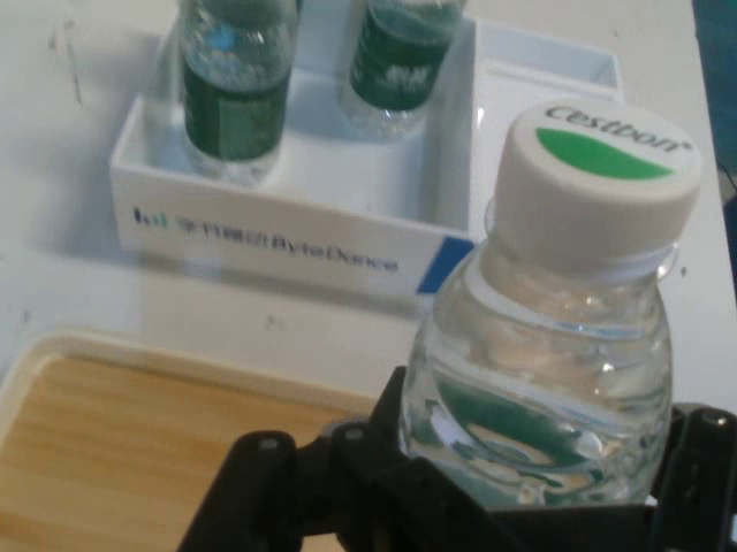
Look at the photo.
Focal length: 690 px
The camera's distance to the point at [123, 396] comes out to 0.368 metres.
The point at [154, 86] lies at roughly 0.399 metres from the camera.
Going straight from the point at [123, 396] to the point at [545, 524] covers 0.301 metres.
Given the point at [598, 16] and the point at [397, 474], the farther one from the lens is the point at [598, 16].
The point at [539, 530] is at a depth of 0.111 metres.
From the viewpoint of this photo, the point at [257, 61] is 0.361 metres away.
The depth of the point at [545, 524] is 0.113 metres.
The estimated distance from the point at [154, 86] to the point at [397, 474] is 0.344 metres.
